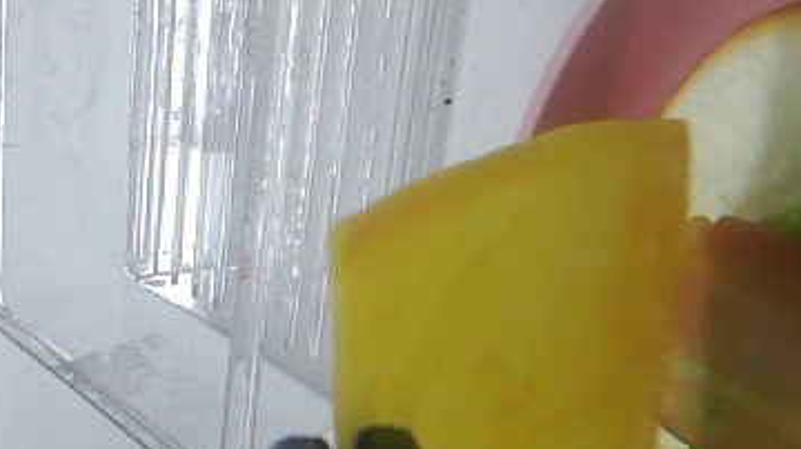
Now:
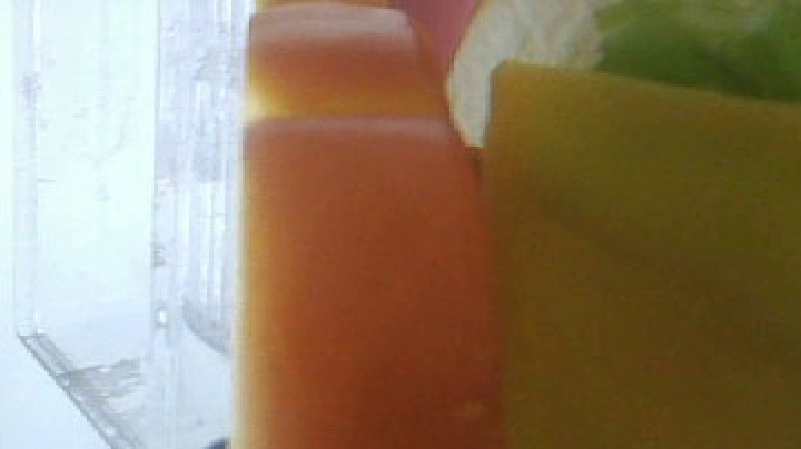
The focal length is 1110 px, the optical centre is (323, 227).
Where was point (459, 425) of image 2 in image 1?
moved
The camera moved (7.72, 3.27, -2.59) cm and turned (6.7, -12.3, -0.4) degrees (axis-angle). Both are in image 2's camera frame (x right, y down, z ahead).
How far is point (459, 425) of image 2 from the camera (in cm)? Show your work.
Match in image 1: it moved, so can't triangulate
Depth by eye ~ 7.5 cm
